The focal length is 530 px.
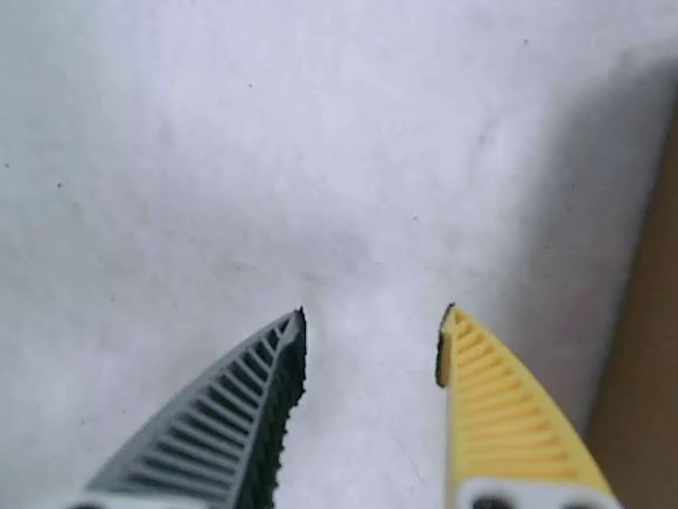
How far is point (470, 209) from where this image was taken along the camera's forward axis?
15.3cm

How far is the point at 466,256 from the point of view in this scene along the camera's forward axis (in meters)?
0.15

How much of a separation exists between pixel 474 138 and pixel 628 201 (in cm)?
4.8

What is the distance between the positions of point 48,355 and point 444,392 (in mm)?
116

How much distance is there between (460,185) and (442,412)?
66 millimetres

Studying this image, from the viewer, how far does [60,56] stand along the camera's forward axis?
0.16 meters

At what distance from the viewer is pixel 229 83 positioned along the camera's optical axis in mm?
155

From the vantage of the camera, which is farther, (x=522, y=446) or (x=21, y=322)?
(x=21, y=322)

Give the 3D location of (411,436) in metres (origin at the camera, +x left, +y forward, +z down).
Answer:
(-0.021, 0.153, 0.052)

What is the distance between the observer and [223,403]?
98mm

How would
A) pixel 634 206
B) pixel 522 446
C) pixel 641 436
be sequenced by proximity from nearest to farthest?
pixel 522 446 < pixel 641 436 < pixel 634 206

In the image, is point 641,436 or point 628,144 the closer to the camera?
point 641,436

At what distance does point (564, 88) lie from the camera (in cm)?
15.2

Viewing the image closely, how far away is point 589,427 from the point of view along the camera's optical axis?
15.0 centimetres

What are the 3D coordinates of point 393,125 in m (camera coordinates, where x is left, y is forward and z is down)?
(-0.016, 0.153, -0.038)

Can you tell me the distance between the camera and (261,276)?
154 millimetres

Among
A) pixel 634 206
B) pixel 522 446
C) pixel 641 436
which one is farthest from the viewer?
pixel 634 206

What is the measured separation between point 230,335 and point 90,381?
0.141ft

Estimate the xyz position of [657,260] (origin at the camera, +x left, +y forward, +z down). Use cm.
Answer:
(-8.3, 13.6, 0.2)

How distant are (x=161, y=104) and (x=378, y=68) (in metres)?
0.07

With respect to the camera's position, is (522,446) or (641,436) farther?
(641,436)

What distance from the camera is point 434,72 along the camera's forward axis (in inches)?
6.02

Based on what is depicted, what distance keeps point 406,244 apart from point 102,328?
0.09 metres
